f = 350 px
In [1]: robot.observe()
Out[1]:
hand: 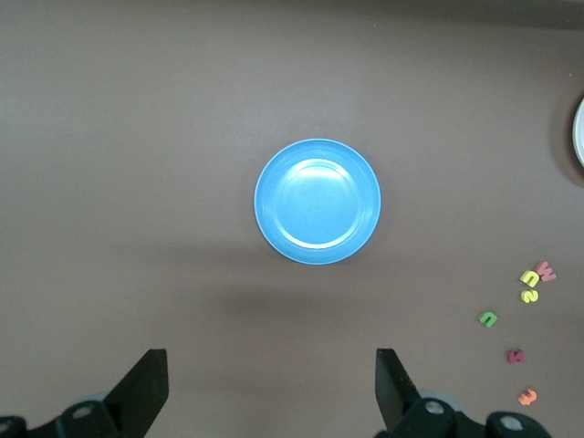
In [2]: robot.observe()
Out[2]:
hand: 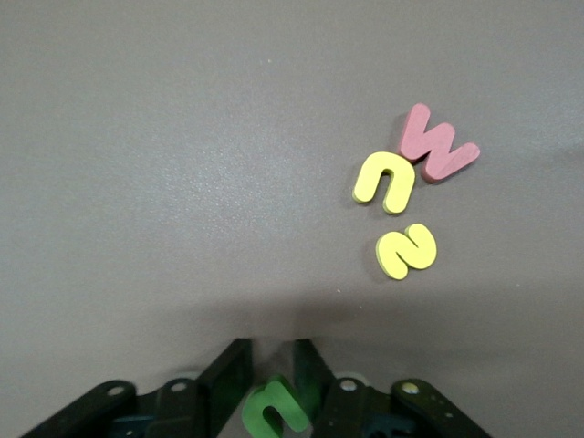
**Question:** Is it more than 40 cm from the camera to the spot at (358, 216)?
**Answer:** no

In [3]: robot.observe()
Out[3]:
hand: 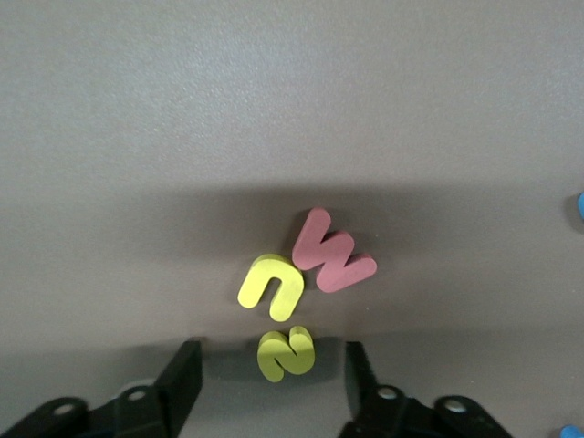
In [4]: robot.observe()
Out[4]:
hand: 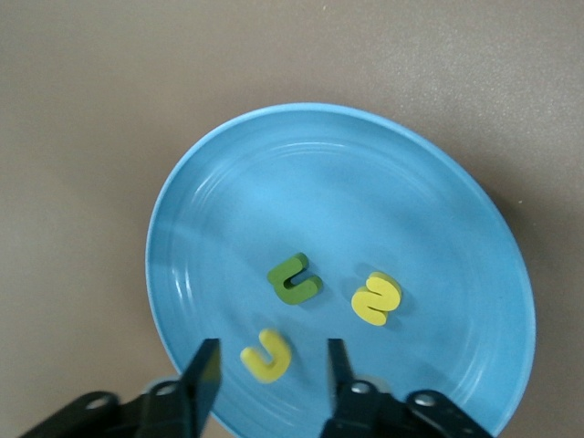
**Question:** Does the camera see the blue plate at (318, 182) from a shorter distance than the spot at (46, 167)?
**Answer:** yes

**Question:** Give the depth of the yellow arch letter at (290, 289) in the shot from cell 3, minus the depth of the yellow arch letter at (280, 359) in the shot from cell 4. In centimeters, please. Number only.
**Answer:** -5.8

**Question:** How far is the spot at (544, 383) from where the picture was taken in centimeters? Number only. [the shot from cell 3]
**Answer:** 16.6

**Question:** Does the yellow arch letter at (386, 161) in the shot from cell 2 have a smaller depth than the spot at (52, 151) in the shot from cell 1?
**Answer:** yes

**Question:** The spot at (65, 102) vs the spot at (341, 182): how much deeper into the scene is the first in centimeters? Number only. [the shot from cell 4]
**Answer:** 6.5

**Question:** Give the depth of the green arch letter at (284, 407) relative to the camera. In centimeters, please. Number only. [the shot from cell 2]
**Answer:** 14.7

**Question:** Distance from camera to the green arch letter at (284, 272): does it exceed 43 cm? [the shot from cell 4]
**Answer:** no

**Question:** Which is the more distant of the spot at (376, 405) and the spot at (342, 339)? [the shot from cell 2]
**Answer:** spot at (342, 339)

